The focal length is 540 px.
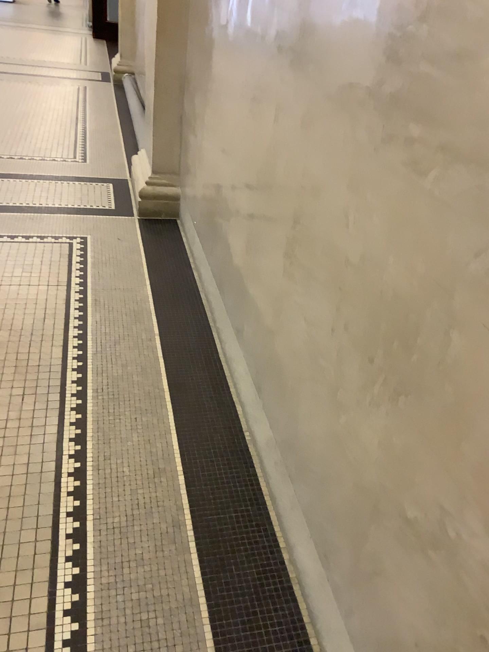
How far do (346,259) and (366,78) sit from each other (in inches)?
14.6

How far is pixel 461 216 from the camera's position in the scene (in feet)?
2.70

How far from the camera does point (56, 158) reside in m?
4.48

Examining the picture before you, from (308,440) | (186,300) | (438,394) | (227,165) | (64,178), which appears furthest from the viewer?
(64,178)

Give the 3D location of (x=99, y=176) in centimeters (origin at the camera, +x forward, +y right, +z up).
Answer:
(420, -113, 115)

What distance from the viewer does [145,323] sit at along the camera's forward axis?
2650mm

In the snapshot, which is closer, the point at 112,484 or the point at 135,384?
the point at 112,484

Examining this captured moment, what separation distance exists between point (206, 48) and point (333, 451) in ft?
6.80

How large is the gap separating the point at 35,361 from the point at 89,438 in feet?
1.65

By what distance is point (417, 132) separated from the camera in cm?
93

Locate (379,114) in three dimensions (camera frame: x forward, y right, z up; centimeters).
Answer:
(105, 26, 40)

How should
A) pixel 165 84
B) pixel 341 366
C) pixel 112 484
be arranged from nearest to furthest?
pixel 341 366 < pixel 112 484 < pixel 165 84

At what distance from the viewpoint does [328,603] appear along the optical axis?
1369mm

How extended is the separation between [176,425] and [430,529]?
130 cm

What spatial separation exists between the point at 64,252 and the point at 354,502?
8.04ft

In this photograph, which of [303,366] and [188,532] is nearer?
[303,366]

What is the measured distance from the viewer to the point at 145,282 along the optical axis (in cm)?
298

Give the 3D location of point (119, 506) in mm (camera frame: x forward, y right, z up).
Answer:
(1755, -407, -591)

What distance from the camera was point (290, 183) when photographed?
1.54m

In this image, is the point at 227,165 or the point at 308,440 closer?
the point at 308,440

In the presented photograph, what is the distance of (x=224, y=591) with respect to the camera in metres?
1.56

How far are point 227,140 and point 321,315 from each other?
1154 mm

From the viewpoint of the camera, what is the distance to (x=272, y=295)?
173 centimetres
